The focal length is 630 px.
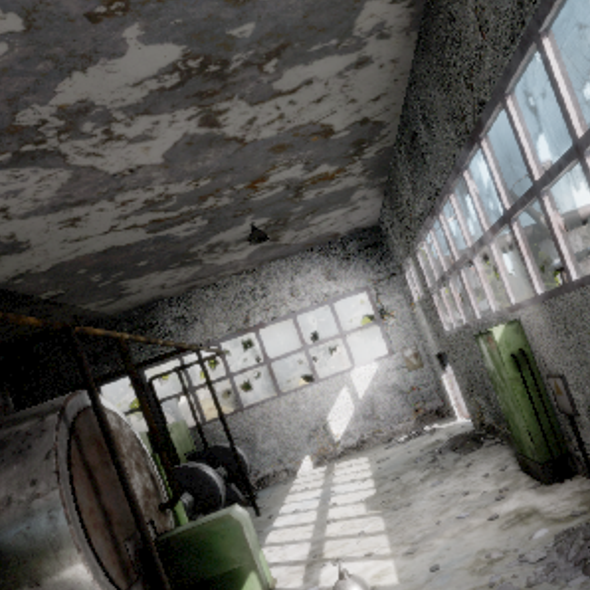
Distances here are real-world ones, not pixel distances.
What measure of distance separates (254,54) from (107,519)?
6406 millimetres

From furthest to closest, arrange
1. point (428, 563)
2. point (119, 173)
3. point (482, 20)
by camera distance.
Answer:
point (119, 173) > point (428, 563) > point (482, 20)

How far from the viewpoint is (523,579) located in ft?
19.6

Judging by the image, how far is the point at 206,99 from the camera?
954cm

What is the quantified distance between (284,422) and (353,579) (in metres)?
13.6

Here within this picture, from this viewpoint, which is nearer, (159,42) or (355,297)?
(159,42)

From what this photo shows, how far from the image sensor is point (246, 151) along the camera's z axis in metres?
11.8

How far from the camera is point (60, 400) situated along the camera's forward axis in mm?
9210

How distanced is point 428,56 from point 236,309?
13.4m

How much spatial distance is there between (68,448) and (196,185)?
5.81 metres

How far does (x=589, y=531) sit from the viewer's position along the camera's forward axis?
587 centimetres

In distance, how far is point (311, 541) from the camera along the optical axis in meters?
11.1

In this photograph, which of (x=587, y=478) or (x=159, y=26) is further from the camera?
(x=587, y=478)

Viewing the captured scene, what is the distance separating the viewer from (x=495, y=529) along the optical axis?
7.77 meters

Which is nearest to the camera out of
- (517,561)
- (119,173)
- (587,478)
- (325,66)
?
(517,561)

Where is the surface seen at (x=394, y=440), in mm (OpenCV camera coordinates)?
(3281, 4716, 19779)

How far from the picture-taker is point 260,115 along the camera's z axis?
1056cm

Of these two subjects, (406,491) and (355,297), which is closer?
(406,491)

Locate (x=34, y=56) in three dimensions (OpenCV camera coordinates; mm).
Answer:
(-2640, -2463, 7512)

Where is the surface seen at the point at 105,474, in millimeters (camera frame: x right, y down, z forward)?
(-2559, 2549, 9250)

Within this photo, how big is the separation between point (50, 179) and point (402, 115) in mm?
6183

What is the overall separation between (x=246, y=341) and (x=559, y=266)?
4042 centimetres

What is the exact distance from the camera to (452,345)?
50.3ft
